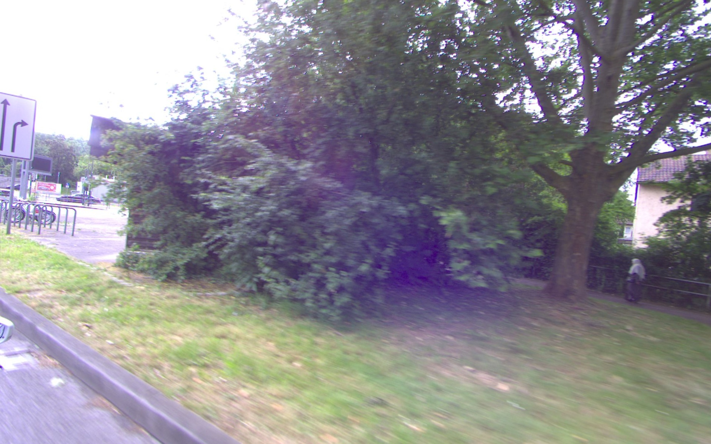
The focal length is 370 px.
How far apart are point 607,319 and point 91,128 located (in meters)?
11.4

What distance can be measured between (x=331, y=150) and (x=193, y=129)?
276 cm

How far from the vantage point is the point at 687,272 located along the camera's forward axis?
1460 centimetres

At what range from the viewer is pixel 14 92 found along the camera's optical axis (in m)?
9.74

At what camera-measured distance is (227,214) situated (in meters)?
6.45

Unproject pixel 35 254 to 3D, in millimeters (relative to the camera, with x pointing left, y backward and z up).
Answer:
(6627, -7528, -437)

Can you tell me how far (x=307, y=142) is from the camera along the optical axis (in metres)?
7.99

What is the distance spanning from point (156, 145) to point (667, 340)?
32.7 feet

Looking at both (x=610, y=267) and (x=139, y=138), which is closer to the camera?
(x=139, y=138)

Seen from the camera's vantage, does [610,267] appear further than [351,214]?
Yes

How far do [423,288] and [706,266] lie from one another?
13899 millimetres

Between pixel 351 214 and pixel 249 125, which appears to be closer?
pixel 351 214

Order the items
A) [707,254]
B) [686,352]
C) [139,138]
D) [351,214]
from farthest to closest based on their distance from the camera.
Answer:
[707,254]
[139,138]
[686,352]
[351,214]

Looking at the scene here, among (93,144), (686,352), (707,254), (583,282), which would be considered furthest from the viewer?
(707,254)

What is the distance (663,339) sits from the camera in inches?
264

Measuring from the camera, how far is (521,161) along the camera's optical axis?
7133mm

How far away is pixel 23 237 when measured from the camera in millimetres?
10178

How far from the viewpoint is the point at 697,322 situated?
10215 millimetres

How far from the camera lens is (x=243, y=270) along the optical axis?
6310mm

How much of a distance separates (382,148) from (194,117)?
3.67 meters

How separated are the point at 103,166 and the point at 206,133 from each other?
2281 millimetres

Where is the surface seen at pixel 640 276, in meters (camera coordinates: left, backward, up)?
(-10.03, -12.95, -1.52)

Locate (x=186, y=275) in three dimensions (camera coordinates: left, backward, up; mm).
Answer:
(3100, -6631, -769)
